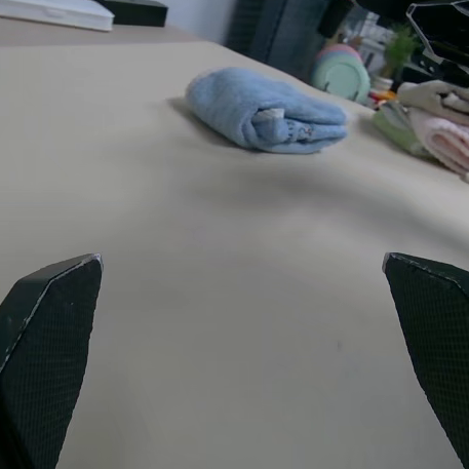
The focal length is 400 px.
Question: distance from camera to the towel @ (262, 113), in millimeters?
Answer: About 392 millimeters

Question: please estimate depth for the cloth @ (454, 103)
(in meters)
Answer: About 0.53 meters

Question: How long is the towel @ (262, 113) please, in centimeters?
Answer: About 18 centimeters

